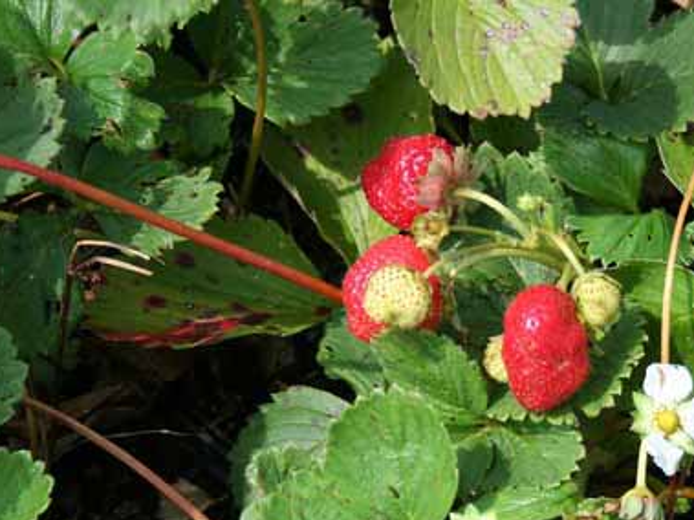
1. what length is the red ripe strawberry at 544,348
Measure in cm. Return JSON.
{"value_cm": 2.9}
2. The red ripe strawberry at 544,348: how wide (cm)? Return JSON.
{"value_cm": 2.0}
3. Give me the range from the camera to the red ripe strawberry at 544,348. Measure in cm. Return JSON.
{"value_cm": 46.0}
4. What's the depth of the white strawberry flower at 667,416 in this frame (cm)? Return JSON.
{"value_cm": 48.3}
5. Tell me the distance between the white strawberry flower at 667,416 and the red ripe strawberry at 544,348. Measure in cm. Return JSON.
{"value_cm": 4.1}
